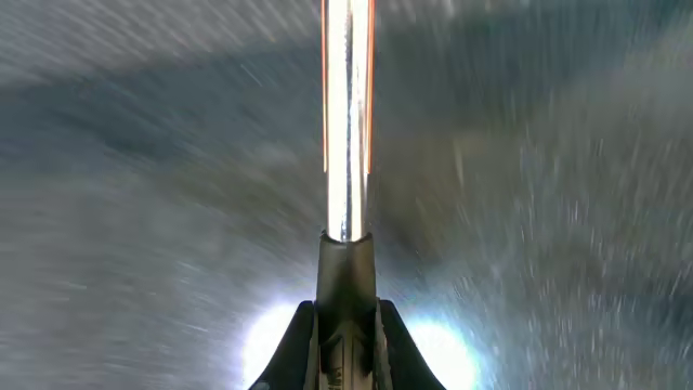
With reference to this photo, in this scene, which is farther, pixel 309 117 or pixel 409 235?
pixel 309 117

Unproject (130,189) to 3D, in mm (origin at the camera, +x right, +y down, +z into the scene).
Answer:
(-171, -8, 282)

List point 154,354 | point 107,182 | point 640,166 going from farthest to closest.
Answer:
point 107,182 → point 154,354 → point 640,166

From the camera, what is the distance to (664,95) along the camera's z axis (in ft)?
0.75

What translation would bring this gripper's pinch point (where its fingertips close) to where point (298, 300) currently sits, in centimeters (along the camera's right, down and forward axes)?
(-3.3, 4.1, 14.8)

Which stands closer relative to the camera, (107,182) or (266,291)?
(266,291)

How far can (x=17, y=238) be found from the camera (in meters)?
0.29

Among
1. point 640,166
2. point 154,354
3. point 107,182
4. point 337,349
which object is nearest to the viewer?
point 337,349

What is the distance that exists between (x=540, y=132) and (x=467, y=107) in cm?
5.1

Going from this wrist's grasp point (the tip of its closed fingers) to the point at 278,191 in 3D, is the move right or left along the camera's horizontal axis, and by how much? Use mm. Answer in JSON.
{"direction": "left", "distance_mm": 49}

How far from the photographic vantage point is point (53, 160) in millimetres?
298

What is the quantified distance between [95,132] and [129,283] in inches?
5.13

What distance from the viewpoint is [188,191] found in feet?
0.90

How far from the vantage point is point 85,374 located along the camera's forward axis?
0.26 metres

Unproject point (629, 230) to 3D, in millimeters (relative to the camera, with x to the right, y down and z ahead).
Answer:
(179, 20, 221)

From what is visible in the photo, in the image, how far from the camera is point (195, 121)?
0.920ft

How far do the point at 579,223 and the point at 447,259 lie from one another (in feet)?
0.28

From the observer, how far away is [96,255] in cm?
27.8

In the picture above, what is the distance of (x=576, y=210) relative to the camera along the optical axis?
22.8 cm

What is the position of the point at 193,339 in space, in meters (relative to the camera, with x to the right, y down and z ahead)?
(-0.109, 0.102, 0.255)

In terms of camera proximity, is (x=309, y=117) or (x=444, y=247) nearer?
(x=444, y=247)

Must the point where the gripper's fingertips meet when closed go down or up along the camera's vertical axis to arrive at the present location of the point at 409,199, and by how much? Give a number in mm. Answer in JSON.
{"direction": "up", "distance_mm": 30}

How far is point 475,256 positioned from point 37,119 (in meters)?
0.38

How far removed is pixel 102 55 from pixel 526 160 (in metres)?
0.32

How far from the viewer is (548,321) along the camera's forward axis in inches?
8.75

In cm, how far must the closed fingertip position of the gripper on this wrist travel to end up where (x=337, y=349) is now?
1.5

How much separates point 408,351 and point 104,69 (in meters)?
0.33
